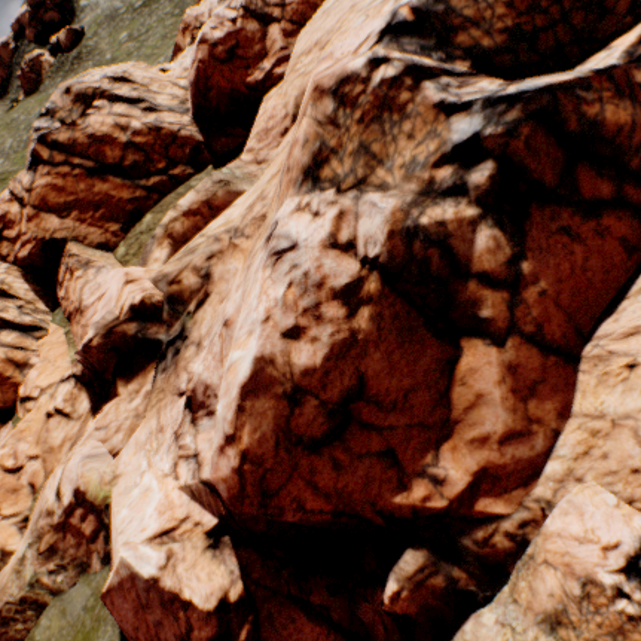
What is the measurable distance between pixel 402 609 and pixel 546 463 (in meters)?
3.71

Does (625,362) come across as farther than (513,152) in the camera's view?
No

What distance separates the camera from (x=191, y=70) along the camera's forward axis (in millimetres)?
26901

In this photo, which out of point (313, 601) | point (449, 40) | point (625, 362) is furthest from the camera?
point (449, 40)

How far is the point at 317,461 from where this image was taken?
28.9 ft

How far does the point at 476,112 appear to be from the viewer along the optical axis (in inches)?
371

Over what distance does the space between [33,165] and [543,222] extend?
3024 cm

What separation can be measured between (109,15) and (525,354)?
2869 inches

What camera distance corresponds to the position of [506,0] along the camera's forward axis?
36.7 feet

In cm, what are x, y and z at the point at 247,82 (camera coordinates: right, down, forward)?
(-417, -1329, 2700)

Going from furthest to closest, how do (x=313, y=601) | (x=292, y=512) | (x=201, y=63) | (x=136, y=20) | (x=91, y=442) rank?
(x=136, y=20), (x=201, y=63), (x=91, y=442), (x=313, y=601), (x=292, y=512)

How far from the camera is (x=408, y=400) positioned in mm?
9056

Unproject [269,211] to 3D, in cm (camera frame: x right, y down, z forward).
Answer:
(-159, -330, 1463)

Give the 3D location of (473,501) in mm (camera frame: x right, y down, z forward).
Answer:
(2675, 3211, 8445)

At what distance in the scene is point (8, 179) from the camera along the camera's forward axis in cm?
4702

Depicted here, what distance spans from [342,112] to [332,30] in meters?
15.8

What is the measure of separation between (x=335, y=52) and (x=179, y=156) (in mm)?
17401

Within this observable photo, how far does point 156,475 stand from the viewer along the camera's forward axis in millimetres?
13253

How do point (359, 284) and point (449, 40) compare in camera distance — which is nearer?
point (359, 284)

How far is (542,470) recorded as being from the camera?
330 inches

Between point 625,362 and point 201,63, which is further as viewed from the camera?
point 201,63

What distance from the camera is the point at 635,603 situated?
649cm

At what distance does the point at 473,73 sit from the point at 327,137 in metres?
3.30
